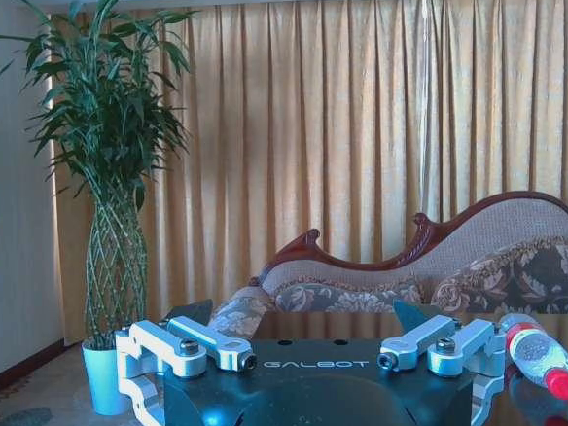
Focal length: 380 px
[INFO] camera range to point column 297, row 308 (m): 1.7
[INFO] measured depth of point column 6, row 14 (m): 2.3
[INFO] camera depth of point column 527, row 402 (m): 0.5
